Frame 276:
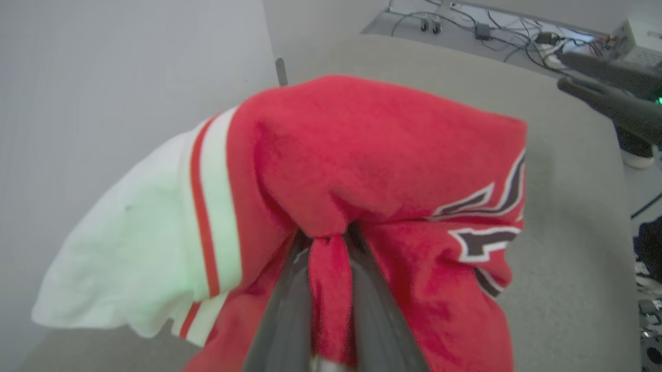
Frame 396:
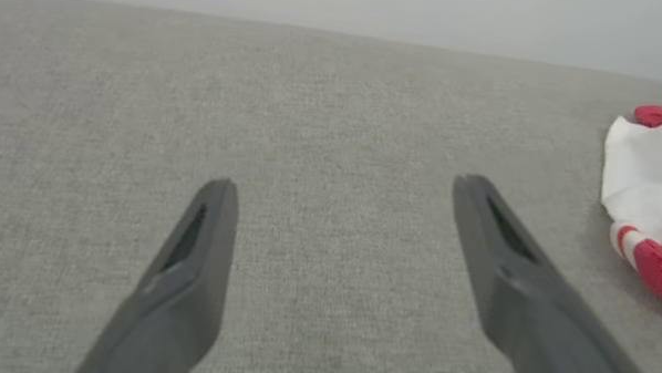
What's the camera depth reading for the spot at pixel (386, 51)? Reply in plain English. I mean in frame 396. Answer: The distance between the lens and the spot at pixel (386, 51) is 384 millimeters.
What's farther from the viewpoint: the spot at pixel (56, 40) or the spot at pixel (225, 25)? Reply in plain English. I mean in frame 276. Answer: Of the two, the spot at pixel (56, 40) and the spot at pixel (225, 25), the farther is the spot at pixel (225, 25).
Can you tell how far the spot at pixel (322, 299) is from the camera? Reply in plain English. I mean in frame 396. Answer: The distance from the camera to the spot at pixel (322, 299) is 217 millimeters.
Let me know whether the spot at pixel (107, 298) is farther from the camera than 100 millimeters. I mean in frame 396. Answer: yes
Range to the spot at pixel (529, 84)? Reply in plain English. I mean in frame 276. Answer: Looking through the camera, the spot at pixel (529, 84) is about 420 millimeters away.
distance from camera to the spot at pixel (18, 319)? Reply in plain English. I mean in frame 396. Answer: The spot at pixel (18, 319) has a depth from the camera of 196 millimeters.
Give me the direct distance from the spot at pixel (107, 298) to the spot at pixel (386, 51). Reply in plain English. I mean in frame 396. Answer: The spot at pixel (107, 298) and the spot at pixel (386, 51) are 255 millimeters apart.
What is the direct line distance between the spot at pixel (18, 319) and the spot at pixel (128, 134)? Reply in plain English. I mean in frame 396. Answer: Measured point to point, the spot at pixel (18, 319) and the spot at pixel (128, 134) are 105 millimeters apart.
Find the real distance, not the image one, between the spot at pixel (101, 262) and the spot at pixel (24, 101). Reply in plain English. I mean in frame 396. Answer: Measured point to point, the spot at pixel (101, 262) and the spot at pixel (24, 101) are 122 millimeters apart.
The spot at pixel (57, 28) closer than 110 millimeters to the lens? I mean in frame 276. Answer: no
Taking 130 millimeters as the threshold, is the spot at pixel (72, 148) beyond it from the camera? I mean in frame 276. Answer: yes
